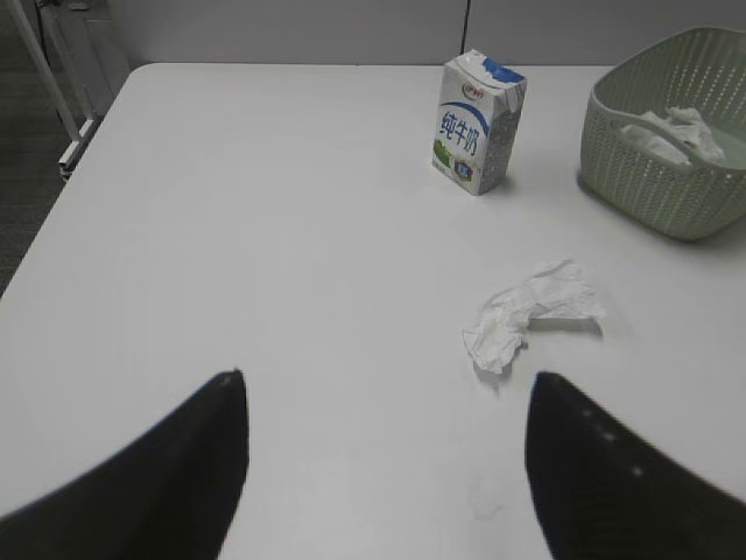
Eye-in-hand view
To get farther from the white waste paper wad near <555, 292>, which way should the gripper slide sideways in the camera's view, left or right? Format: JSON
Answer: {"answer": "left"}
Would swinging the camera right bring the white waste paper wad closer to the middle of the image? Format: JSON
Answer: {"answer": "yes"}
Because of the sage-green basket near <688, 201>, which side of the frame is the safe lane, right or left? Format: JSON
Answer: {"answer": "left"}
